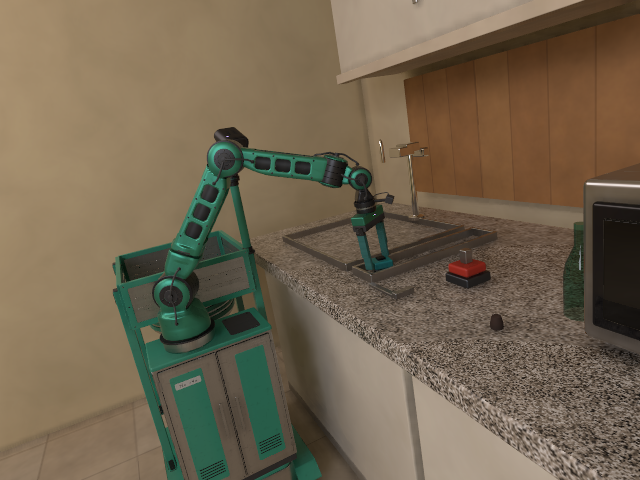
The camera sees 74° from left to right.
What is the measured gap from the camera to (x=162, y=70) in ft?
7.642

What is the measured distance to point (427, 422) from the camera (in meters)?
1.116

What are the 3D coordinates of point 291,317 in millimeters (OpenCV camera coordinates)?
(-134, 365, 2002)

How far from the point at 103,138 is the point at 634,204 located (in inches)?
92.12

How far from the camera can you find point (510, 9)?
125.6cm

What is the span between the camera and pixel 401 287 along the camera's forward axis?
1.256m

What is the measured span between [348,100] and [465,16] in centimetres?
143.0

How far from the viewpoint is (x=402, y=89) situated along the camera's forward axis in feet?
8.196

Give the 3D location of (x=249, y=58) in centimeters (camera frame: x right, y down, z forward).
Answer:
(-41.7, -107.5, 251.9)

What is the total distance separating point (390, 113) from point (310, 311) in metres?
1.505

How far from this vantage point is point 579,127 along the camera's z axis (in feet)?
5.107

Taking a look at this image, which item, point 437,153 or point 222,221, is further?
point 222,221

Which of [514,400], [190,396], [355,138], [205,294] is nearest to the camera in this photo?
[514,400]

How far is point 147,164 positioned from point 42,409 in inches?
57.95

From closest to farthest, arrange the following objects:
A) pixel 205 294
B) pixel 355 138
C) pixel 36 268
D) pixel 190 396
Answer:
pixel 190 396, pixel 205 294, pixel 36 268, pixel 355 138

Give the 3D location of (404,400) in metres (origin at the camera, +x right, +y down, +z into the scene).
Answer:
(0.238, 0.453, 1.200)

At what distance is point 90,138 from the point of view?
2.235 metres

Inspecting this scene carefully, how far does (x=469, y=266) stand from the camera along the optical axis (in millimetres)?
1175

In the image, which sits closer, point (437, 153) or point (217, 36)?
point (437, 153)

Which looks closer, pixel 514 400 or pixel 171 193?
pixel 514 400

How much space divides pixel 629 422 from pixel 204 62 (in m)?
2.462

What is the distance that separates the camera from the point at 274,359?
4.848 ft

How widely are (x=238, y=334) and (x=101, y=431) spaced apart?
1.483 metres
